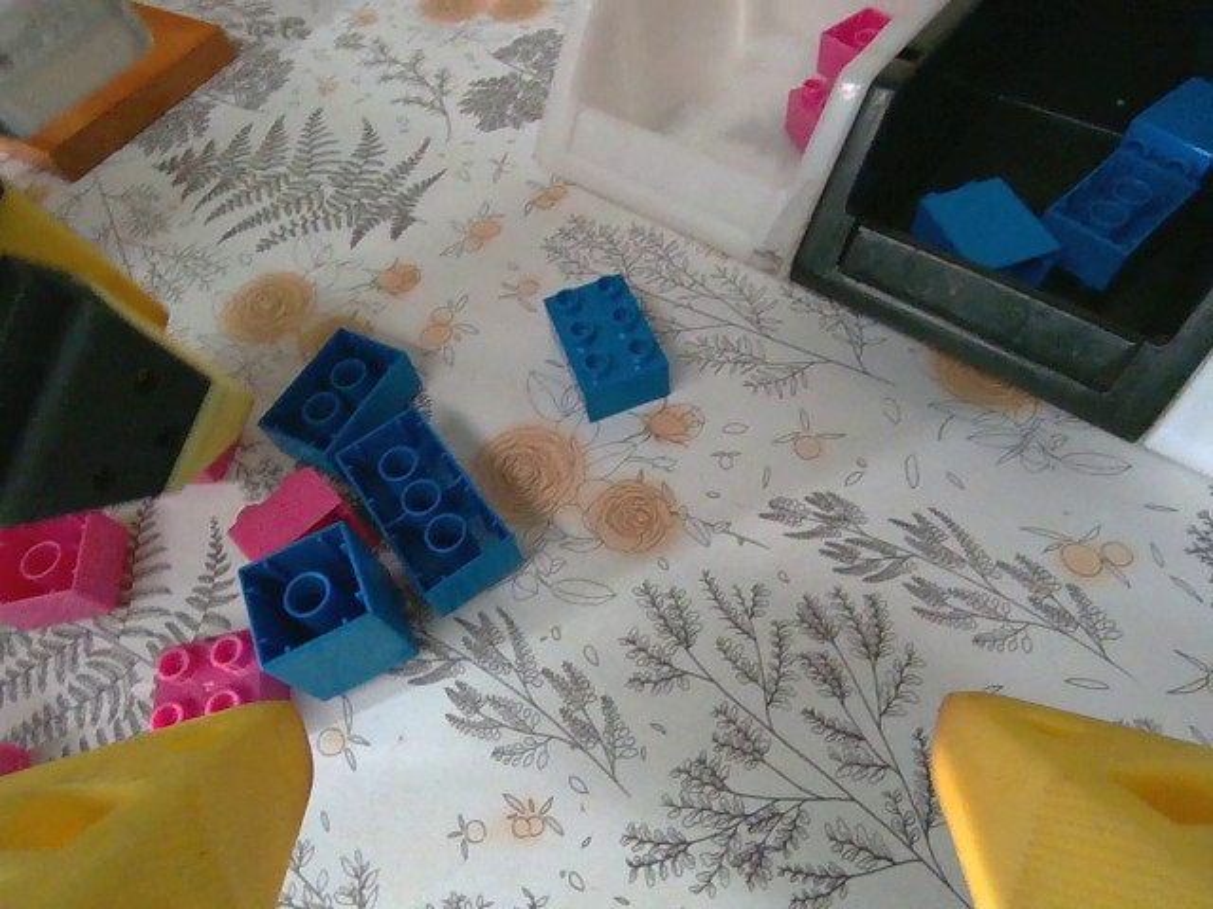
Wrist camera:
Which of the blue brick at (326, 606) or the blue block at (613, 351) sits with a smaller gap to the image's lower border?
the blue brick
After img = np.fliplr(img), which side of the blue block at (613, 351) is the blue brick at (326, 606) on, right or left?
right
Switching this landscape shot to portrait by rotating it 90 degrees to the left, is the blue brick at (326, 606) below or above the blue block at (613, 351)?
below
